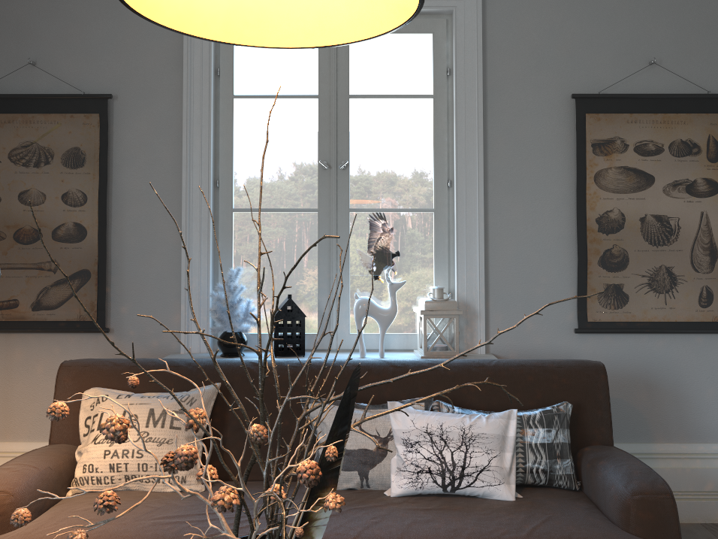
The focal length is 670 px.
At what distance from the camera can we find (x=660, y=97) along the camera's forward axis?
3103 millimetres

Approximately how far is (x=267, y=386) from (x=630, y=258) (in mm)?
1782

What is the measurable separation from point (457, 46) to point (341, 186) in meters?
0.86

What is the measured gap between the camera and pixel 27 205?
316 cm

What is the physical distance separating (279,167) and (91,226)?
3.07ft

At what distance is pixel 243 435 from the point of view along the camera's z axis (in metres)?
2.55

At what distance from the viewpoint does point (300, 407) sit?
8.41 feet

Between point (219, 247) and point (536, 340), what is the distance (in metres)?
1.59

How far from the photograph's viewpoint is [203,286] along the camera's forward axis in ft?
10.4

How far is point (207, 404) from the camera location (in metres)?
2.48

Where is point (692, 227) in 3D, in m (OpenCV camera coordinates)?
(1.56, -0.20, 3.12)

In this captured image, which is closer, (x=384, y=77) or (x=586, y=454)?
(x=586, y=454)

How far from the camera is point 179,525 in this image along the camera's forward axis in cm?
203

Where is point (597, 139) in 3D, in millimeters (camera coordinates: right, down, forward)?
(1109, -604, 3107)

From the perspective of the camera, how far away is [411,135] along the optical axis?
321 centimetres

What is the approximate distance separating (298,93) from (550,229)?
137cm

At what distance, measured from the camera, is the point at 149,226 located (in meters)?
3.20

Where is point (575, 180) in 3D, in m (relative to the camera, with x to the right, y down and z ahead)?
(1.02, -0.42, 3.16)

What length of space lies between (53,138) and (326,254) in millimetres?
1405

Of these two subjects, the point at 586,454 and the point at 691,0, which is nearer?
the point at 586,454
